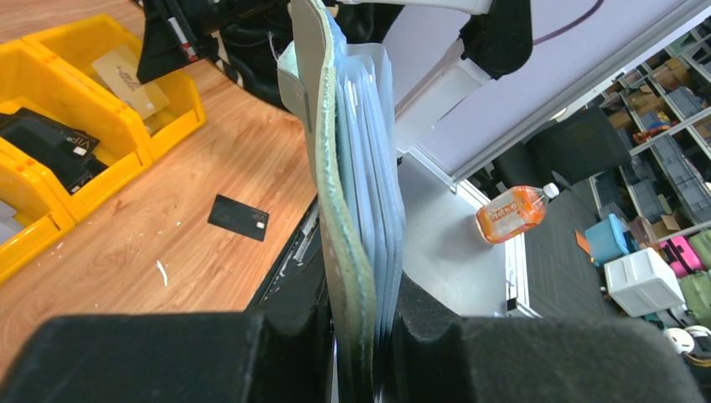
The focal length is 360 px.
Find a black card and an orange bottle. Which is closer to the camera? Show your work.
Black card: pixel (236, 217), depth ≈ 53.8 cm
Orange bottle: pixel (514, 211), depth ≈ 85.0 cm
Depths: 53.8 < 85.0
Closer to the camera: black card
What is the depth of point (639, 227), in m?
3.928
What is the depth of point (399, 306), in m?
0.083
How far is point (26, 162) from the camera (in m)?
0.343
